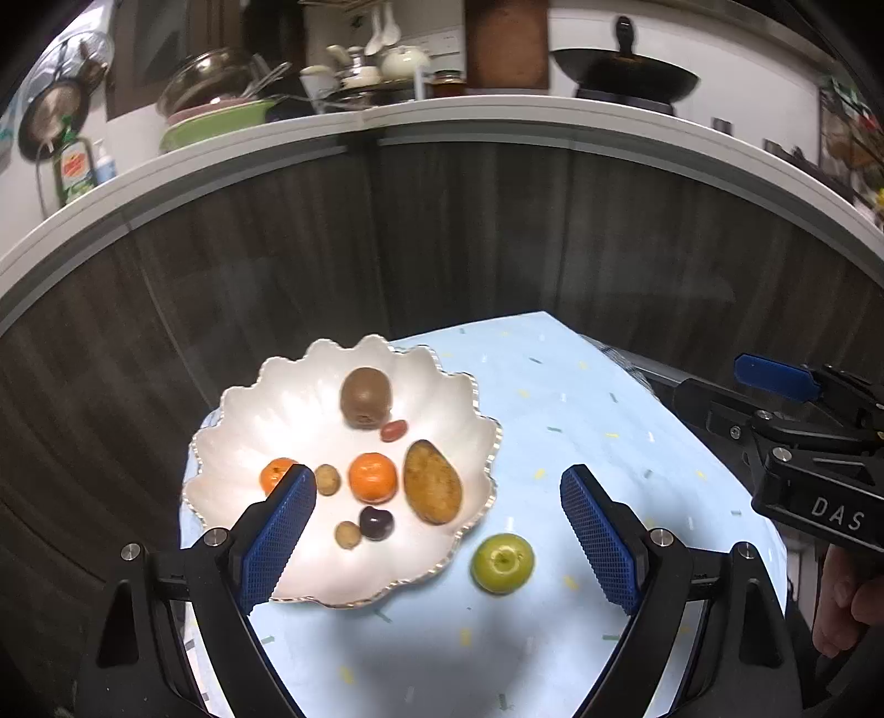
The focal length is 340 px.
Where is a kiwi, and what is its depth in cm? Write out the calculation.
Position in the image: (365, 396)
Endpoints: (339, 398), (391, 398)
Apparent size = 391 - 339 = 52 px
Actual size ≈ 5.4 cm
Distance = focal length * actual size / apparent size = 340 * 5.4 / 52 = 35.3 cm
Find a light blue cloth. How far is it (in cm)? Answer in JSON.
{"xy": [553, 398], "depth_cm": 38.2}
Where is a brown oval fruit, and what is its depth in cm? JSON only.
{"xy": [432, 489], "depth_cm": 25.2}
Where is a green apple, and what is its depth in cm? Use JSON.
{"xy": [503, 562], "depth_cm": 21.4}
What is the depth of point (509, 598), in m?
0.223
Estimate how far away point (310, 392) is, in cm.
36.4
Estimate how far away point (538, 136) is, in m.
0.378
